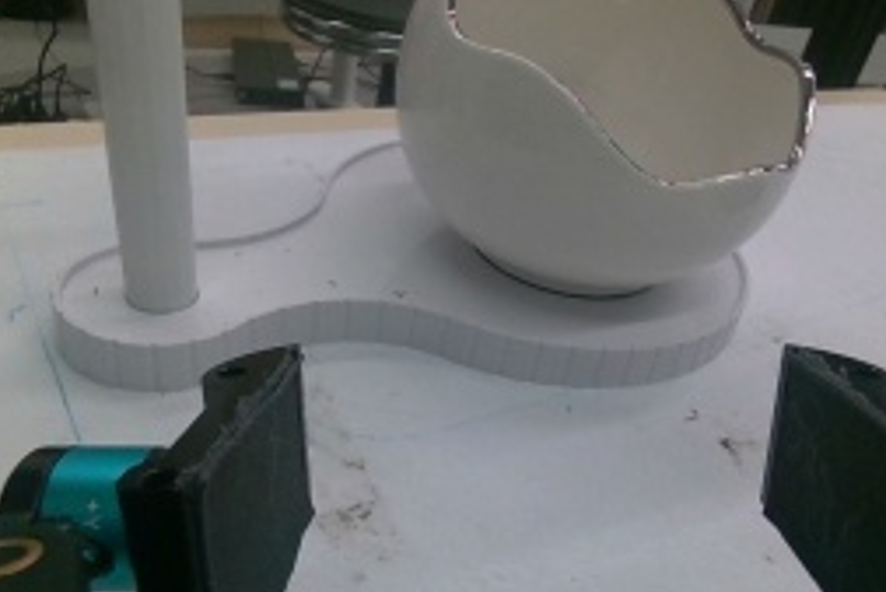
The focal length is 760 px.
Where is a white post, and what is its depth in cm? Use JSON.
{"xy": [159, 173], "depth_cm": 19.4}
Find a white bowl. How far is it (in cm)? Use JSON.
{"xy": [569, 201], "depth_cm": 21.6}
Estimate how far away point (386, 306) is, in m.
0.240
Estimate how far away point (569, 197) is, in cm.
21.5
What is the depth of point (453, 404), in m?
0.228
